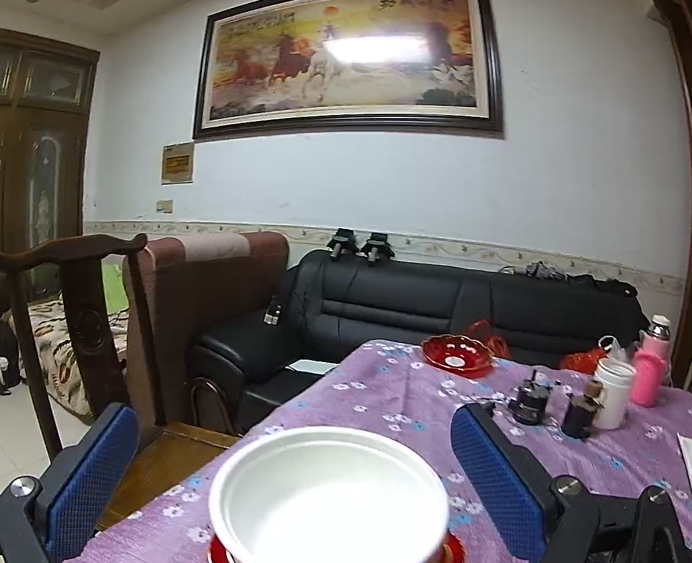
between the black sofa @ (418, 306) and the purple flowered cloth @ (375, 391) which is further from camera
The black sofa.

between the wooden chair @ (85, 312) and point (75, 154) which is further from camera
Point (75, 154).

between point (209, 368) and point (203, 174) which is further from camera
Point (203, 174).

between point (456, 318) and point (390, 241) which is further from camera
Point (390, 241).

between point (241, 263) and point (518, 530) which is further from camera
Point (241, 263).

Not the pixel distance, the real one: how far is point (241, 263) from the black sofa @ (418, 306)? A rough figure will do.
0.8 meters.

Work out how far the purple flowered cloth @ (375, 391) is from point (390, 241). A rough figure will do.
1.4 meters.

